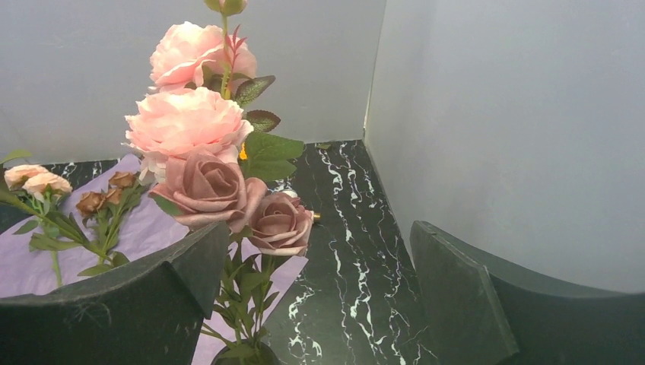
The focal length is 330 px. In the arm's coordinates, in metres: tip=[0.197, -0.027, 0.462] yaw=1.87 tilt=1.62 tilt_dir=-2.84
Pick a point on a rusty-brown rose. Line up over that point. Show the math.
Rusty-brown rose: at (281, 223)
Going straight down, the gripper lands: below the picture
Gap right in the picture ≈ -0.023 m
Gap up in the picture ≈ 0.046 m
Picture right, in the arm's axes = (cos(yaw), sin(yaw)) = (cos(1.87), sin(1.87)) = (-0.295, 0.956)
Picture up, in the arm's axes = (-sin(yaw), cos(yaw)) = (-0.956, -0.295)
Move = gap right × picture right + gap up × picture up = -0.023 × (-0.295, 0.956) + 0.046 × (-0.956, -0.295) = (-0.037, -0.036) m
Goal = tip + move = (0.197, -0.027) + (-0.037, -0.036) = (0.160, -0.063) m
Distance to move = √((-0.037)² + (-0.036)²) = 0.052 m
Lined up before the move (within 0.02 m)? 0.052 ≥ 0.02, so no
